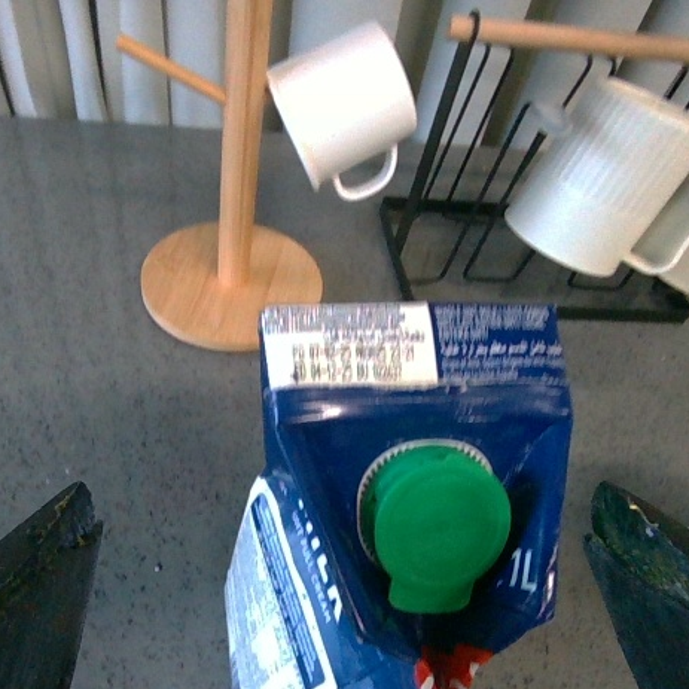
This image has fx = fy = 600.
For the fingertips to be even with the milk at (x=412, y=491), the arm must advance 1.3cm.
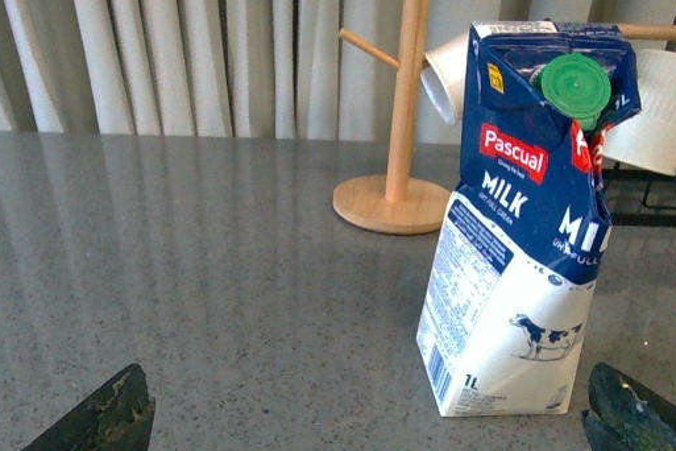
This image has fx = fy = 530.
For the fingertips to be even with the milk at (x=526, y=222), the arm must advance 14.1cm.
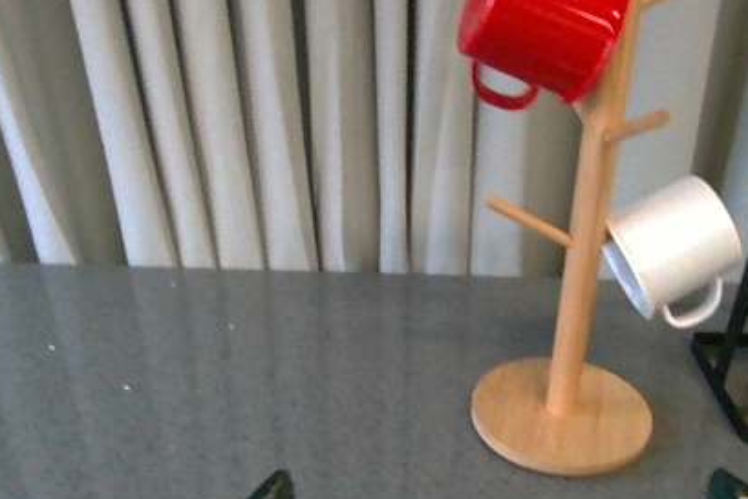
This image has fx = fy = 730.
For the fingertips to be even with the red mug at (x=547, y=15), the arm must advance 31.1cm.
